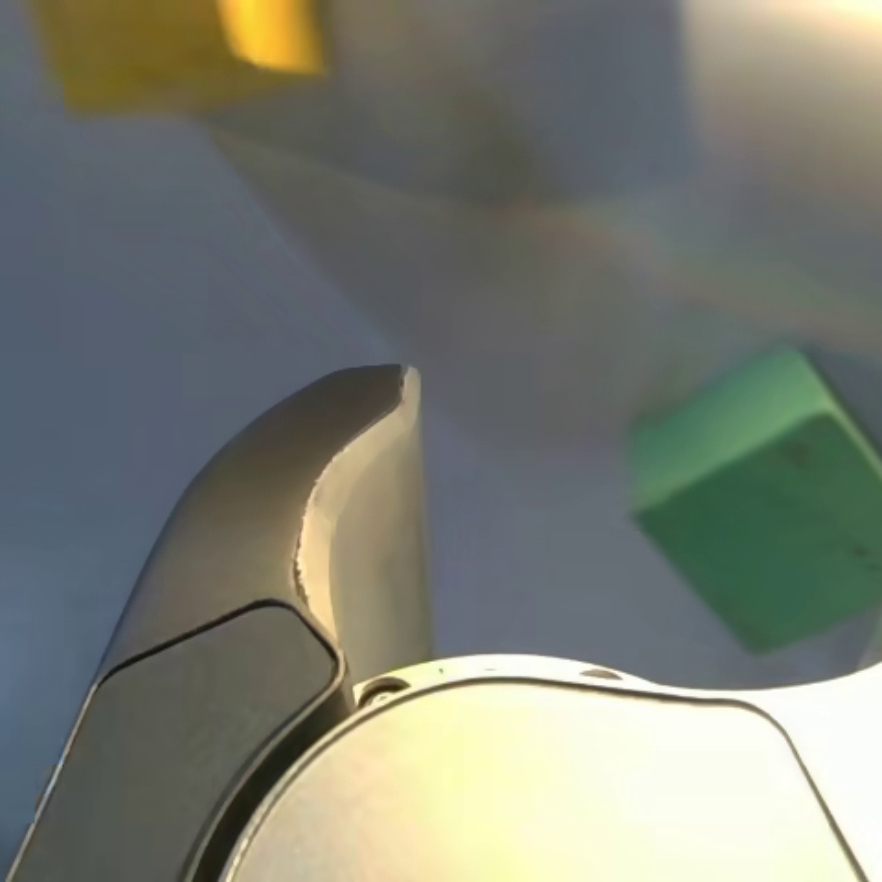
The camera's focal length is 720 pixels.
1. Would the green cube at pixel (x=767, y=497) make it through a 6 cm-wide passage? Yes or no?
yes
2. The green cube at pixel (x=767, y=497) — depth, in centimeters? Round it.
14 cm
